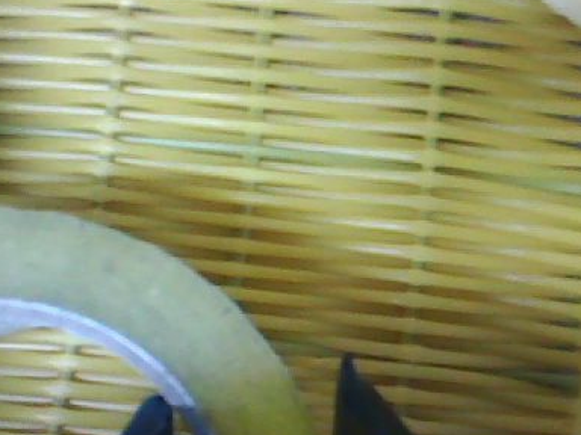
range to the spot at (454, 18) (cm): 16.7
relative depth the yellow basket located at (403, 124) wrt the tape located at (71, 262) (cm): 5.6
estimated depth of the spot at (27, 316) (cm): 10.8
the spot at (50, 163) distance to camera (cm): 16.2
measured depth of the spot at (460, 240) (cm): 16.0
